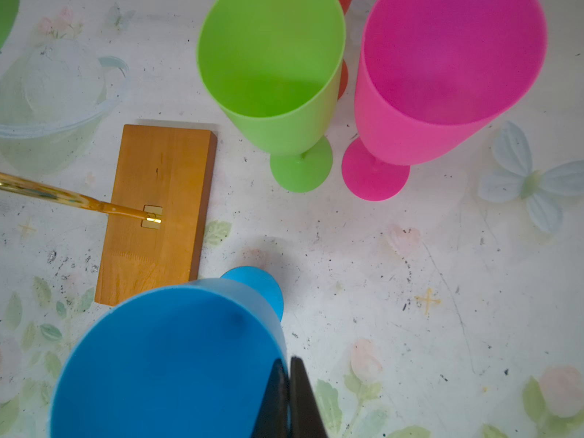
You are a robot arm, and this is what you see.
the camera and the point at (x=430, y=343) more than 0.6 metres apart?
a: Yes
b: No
b
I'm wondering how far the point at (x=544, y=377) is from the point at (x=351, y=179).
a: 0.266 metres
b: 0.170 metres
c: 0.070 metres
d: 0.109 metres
a
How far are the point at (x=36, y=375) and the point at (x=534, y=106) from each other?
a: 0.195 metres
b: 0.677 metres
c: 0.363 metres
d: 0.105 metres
b
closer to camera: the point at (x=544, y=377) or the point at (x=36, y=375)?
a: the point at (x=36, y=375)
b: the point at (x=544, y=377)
b
